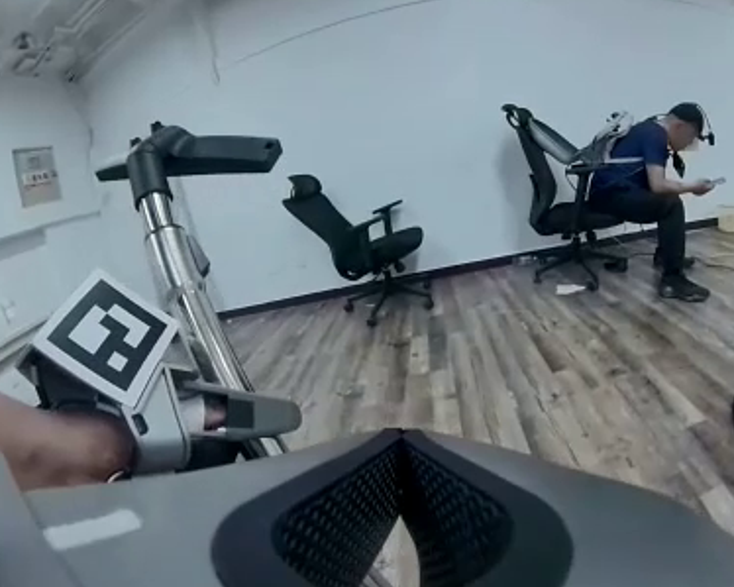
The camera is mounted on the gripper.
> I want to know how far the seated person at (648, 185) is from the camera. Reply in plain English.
The camera is 1.09 metres from the seated person at (648, 185).
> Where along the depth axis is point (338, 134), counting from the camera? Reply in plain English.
I'd estimate 2.09 metres.
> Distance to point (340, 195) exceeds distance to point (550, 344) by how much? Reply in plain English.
Depth difference is 1.08 metres.
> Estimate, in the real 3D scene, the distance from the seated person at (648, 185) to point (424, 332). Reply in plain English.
I'd say 1.49 metres.
